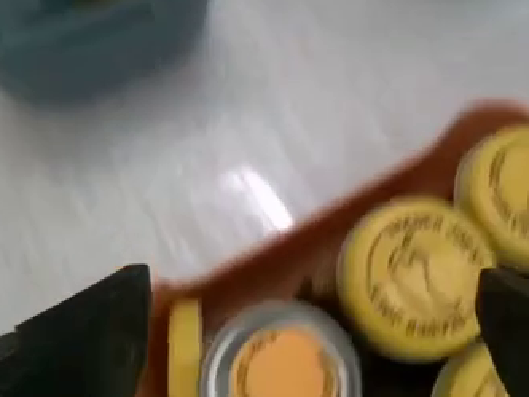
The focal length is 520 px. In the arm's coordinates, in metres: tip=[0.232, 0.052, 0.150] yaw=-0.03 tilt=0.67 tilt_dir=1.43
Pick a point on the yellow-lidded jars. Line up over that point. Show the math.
Yellow-lidded jars: pixel (413, 279)
Going straight down, the gripper lands at: (286, 310)
Offset right in the image ≈ 0.039 m
Offset up in the image ≈ 0.009 m
Image right, in the arm's axes = (cos(yaw), sin(yaw)) = (cos(-0.03), sin(-0.03)) = (1.000, -0.030)
Image up, in the arm's axes = (-sin(yaw), cos(yaw)) = (0.030, 1.000)
Move = offset right × image right + offset up × image up = 0.039 × (1.000, -0.030) + 0.009 × (0.030, 1.000) = (0.039, 0.008) m
New position = tip + move = (0.232, 0.052) + (0.039, 0.008) = (0.271, 0.060) m
Length of the move = √(0.039² + 0.008²) = 0.040 m
Lined up before moving (within 0.02 m)? 0.040 ≥ 0.02, so no
